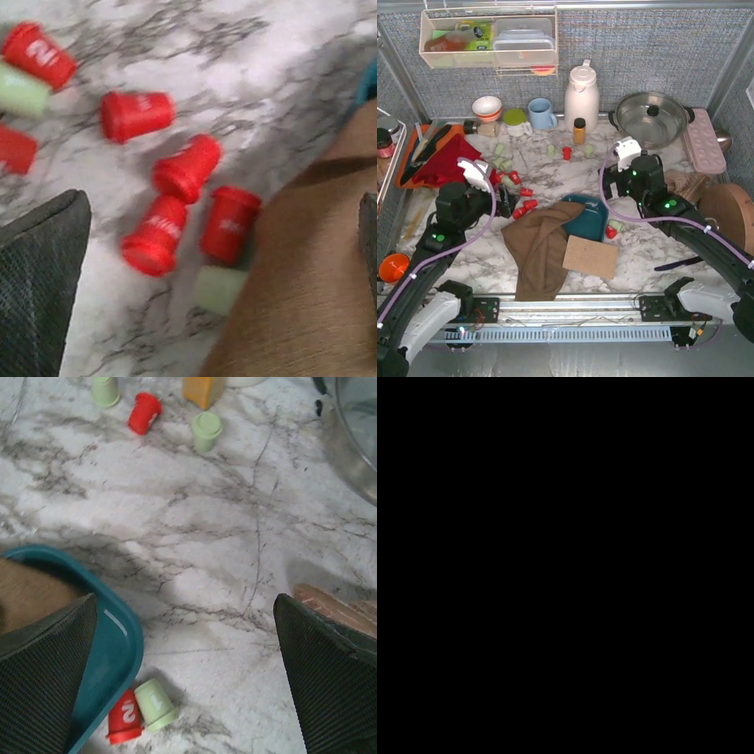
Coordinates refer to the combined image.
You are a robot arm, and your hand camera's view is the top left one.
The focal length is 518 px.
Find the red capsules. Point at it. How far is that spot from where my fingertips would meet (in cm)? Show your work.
Where the fingertips would meet: at (205, 202), depth ≈ 15.0 cm
Red capsules: at (189, 167), depth ≈ 32.2 cm
Forward = object depth − fingertip depth = 32.2 − 15.0 = 17.2 cm
Right of the fingertips ≈ -1.8 cm
Down from the fingertips ≈ -0.1 cm
Total distance = √(forward² + right² + down²) = √(17.2² + (-1.8)² + (-0.1)²) = 17.3 cm
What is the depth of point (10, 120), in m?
0.342
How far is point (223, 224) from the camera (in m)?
0.317
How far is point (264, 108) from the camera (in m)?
0.380
